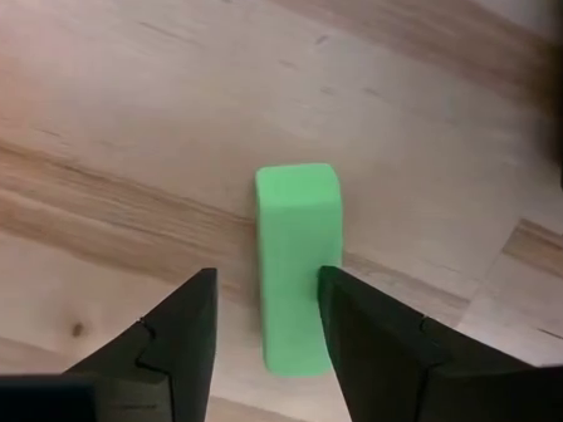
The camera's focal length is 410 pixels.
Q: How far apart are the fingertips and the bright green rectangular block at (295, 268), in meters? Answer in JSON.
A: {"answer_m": 0.008}
